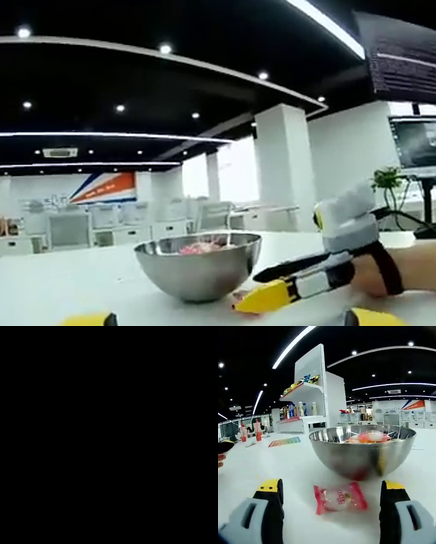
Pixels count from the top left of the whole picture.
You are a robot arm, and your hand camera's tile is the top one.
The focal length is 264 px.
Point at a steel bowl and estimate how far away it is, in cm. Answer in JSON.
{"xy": [191, 280], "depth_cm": 32.0}
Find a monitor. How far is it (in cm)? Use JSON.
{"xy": [427, 143], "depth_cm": 81.0}
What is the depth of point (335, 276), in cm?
25.2
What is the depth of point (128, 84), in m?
3.620
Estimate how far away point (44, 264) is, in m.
0.644
